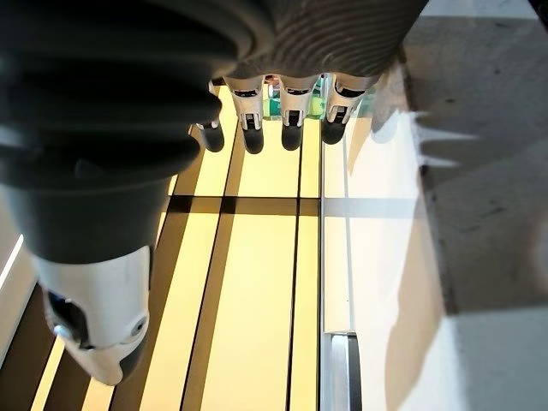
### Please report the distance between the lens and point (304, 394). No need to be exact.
Around 50 centimetres.

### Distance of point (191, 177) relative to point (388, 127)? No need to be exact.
It comes to 69 centimetres.

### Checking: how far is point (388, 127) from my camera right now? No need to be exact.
It's roughly 11 centimetres from the lens.

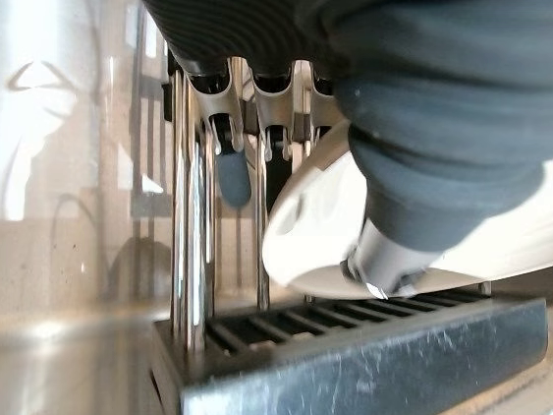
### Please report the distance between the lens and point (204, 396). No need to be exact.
Around 9 centimetres.

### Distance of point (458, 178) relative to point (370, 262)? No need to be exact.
It comes to 5 centimetres.

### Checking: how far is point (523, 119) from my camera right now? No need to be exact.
It's roughly 5 centimetres from the lens.

